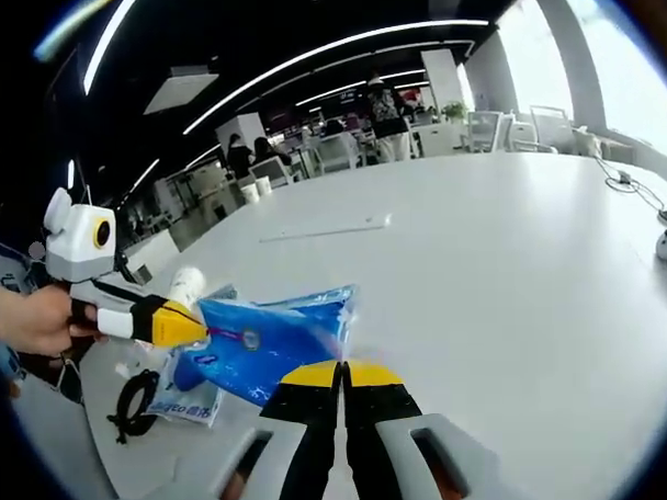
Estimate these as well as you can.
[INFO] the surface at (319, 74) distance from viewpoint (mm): 4291
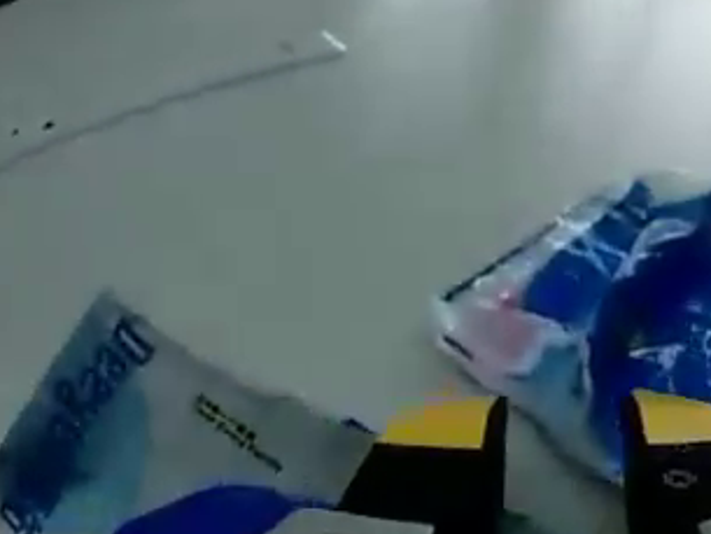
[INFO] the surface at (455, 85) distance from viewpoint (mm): 311
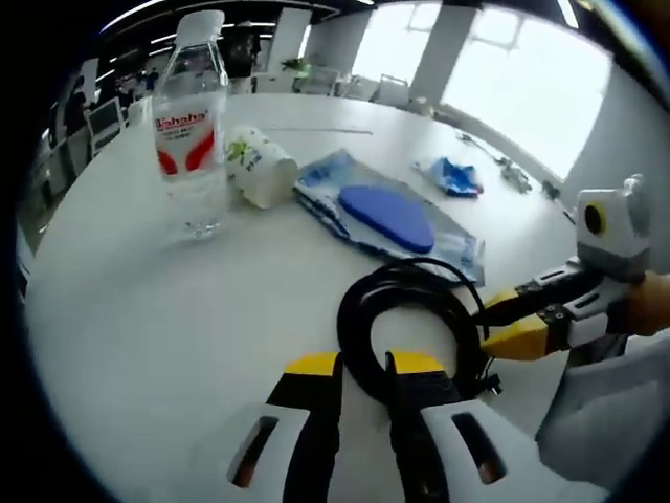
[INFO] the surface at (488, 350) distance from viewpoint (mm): 120
